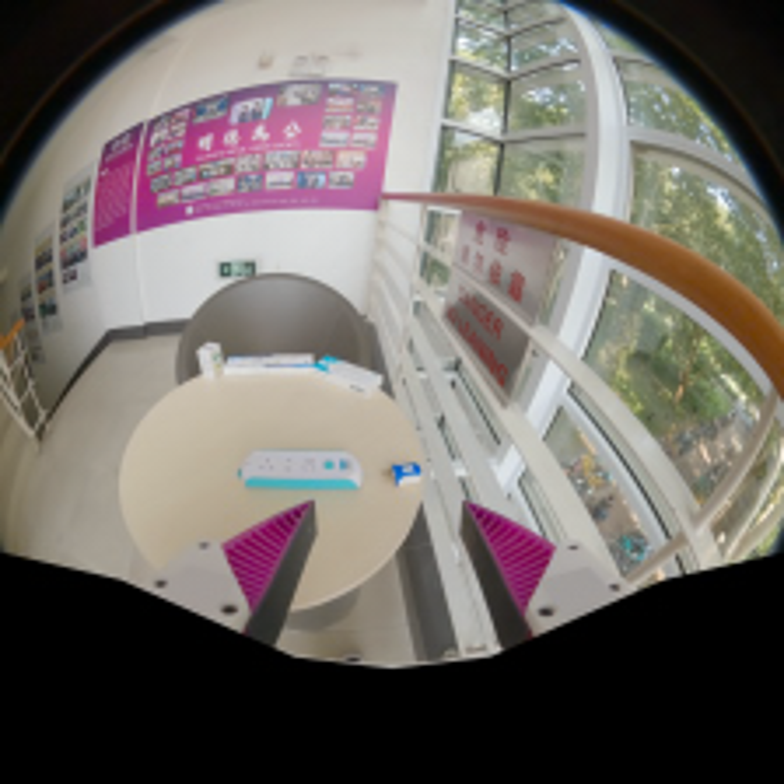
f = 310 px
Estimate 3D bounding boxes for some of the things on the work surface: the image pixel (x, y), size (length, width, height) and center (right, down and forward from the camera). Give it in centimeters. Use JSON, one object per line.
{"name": "white power strip", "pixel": [274, 470], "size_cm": [18.9, 5.6, 3.2], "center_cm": [-14.6, 12.9, 45.8]}
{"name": "small blue box", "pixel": [407, 474], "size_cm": [4.0, 2.5, 2.2], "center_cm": [2.3, 13.7, 49.1]}

